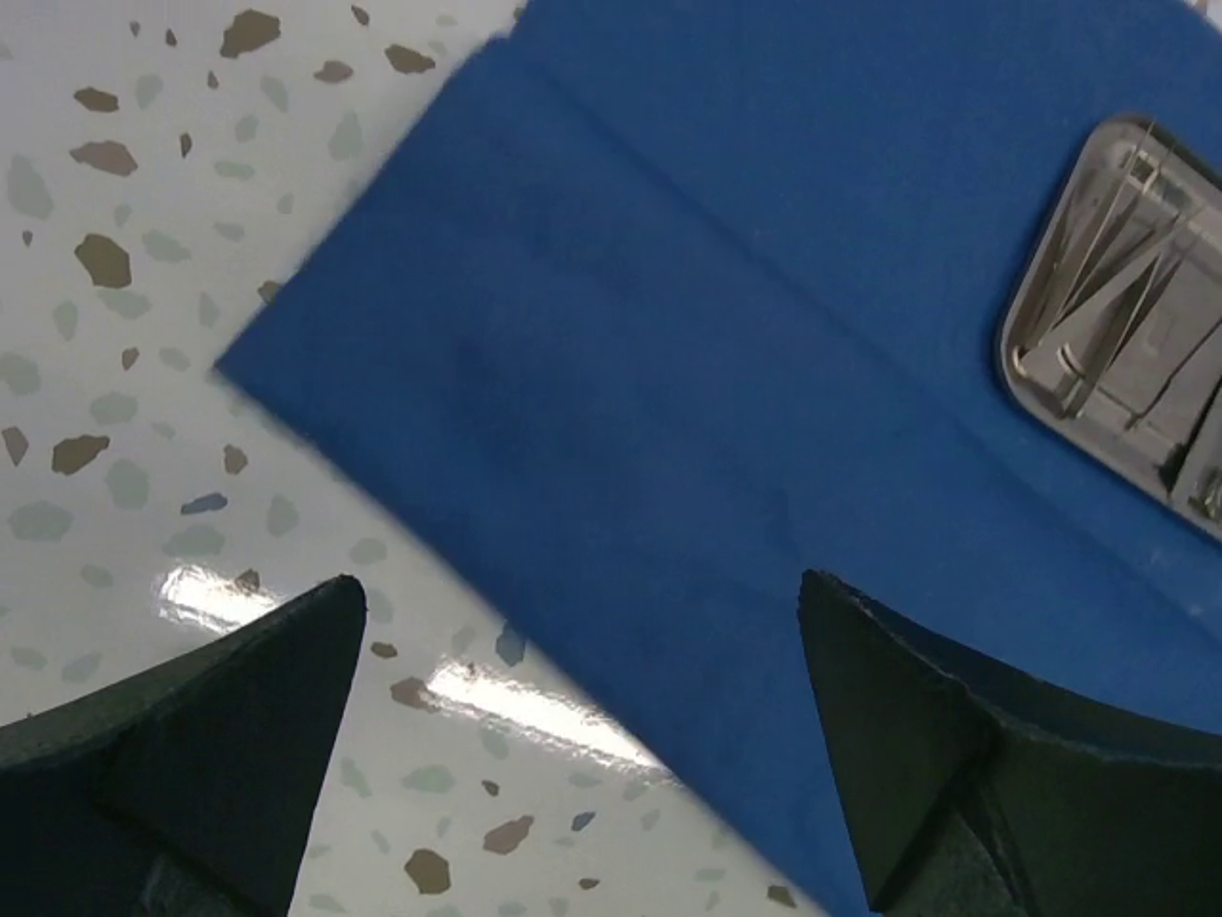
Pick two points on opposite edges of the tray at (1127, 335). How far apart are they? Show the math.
True span ≈ 17.4 cm
Edges: (1110, 121), (1110, 467)
Span in the image = 467 - 121 = 346 px
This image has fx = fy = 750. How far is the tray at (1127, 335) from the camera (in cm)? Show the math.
Distance = focal length * true span / span in the image = 750 * 17.4 / 346 = 37.7 cm
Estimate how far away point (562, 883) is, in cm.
31.6
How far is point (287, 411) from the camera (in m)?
0.286
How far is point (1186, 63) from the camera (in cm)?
38.7
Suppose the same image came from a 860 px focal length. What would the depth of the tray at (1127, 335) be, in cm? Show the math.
Distance = focal length * true span / span in the image = 860 * 17.4 / 346 = 43.2 cm
